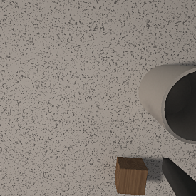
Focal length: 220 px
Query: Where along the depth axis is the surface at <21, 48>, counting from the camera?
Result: 284 millimeters.
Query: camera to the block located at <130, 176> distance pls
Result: 279 millimeters.
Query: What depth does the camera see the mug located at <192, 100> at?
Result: 285 millimeters.
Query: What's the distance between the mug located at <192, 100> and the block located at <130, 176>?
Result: 126 millimeters.
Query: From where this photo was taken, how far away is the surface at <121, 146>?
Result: 310 millimeters.
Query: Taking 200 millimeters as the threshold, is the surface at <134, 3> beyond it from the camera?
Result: Yes.
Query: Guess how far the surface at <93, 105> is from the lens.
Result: 299 millimeters.
